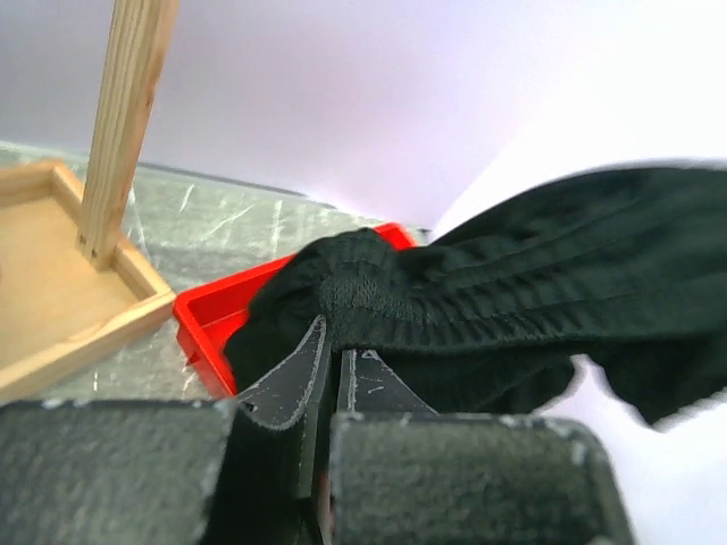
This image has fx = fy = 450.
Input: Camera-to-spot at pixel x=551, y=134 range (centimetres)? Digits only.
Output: 78
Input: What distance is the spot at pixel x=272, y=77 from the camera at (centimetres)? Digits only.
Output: 62
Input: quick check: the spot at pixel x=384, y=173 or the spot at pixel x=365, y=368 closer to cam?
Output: spot at pixel x=365, y=368
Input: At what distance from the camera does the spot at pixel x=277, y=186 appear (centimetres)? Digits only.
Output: 79
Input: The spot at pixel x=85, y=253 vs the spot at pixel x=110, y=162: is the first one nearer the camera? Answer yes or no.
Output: no
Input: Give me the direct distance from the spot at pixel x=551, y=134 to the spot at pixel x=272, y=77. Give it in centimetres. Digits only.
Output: 49
